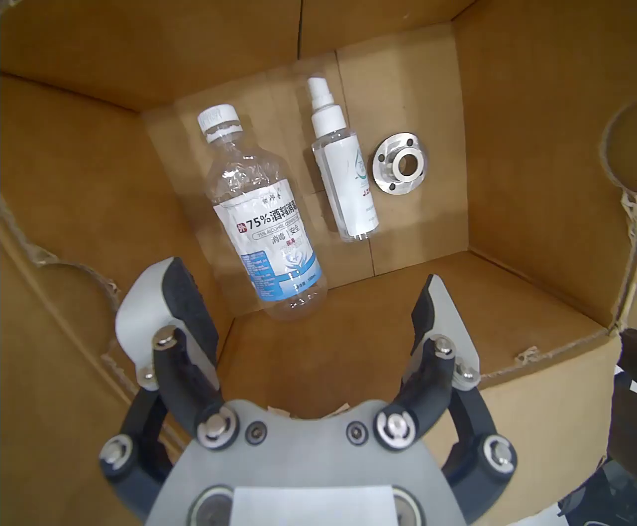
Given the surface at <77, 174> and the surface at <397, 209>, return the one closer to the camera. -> The surface at <77, 174>.
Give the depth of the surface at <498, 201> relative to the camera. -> ~21.1 cm.
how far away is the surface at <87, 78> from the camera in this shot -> ~12.6 cm.
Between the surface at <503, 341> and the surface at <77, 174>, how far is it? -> ~28.6 cm.
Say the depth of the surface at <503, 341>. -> ~15.7 cm.
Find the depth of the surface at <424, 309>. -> ~10.5 cm.
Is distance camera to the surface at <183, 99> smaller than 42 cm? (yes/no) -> Yes.
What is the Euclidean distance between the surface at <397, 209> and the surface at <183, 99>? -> ~22.5 cm.
